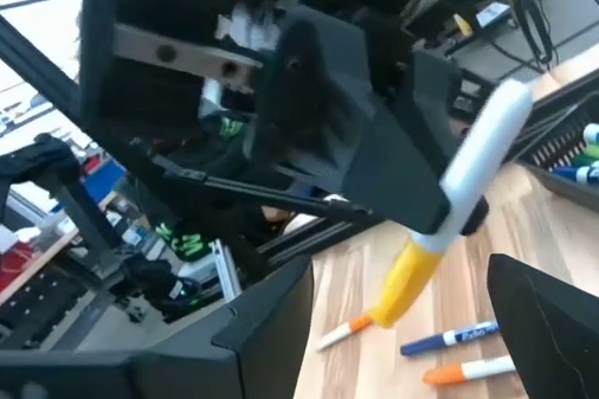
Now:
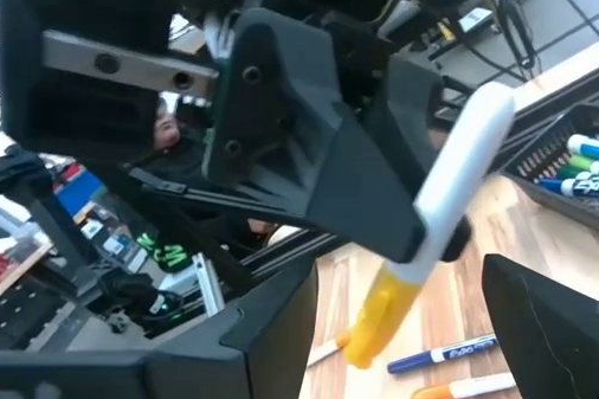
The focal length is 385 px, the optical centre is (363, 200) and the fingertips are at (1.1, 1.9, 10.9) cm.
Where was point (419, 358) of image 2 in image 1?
[431, 340]
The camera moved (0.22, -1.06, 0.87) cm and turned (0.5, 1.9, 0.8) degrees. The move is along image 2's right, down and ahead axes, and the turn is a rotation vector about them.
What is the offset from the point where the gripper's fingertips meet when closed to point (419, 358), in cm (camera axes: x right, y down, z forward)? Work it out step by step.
In image 1: (431, 340)
Lens distortion: small
With the camera's turn undone = (431, 340) rotated by (-0.5, -1.9, -0.8) degrees = (420, 342)
Disparity in y = 342 - 358 = -16 px
Pixels from centre = 342 - 200 = 142 px
Depth = (focal length * move down - pixels from centre * move ahead) / disparity = (385 * (-1.06) - 142 * 0.87) / (-16) = (-408.1 - 123.54) / (-16) = -531.64 / (-16) = 33.2 cm
Right of the camera = (x - centre x) * depth / focal length = (419 - 363) * 33.2 / 385 = 4.8 cm
Down from the camera = (y - centre y) * depth / focal length = (358 - 200) * 33.2 / 385 = 13.6 cm
From the fingertips = (right, down, depth) - fingertips = (4.8, 13.6, 33.2) - (1.1, 1.9, 10.9) = (3.7, 11.7, 22.3) cm
Between the fingers? no
